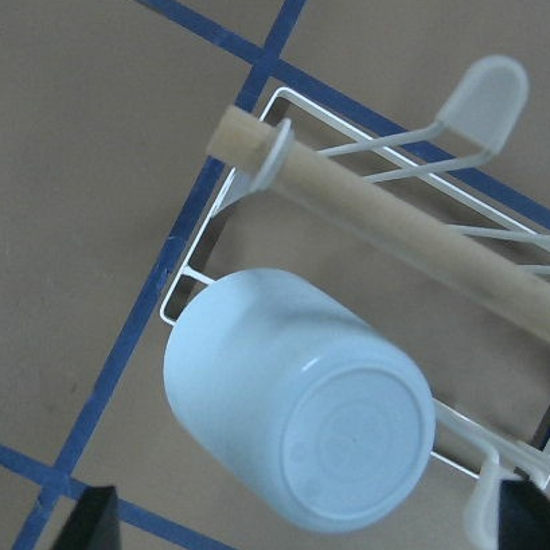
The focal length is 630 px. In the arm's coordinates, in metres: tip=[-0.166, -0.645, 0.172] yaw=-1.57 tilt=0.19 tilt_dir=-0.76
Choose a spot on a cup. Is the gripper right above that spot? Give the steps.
Cup: pixel (311, 406)
Going straight down, the gripper lands at: (299, 488)
Error right in the image ≈ 0.003 m
Error up in the image ≈ 0.021 m
Image right, in the arm's axes = (cos(yaw), sin(yaw)) = (cos(-1.57), sin(-1.57)) = (0.001, -1.000)
Image up, in the arm's axes = (-sin(yaw), cos(yaw)) = (1.000, 0.001)
Move = error right × image right + error up × image up = 0.003 × (0.001, -1.000) + 0.021 × (1.000, 0.001) = (0.021, -0.003) m
Goal = tip + move = (-0.166, -0.645) + (0.021, -0.003) = (-0.145, -0.648) m
Length of the move = √(0.021² + (-0.003)²) = 0.021 m
Lined up (within 0.02 m)? 0.021 ≥ 0.02, so no
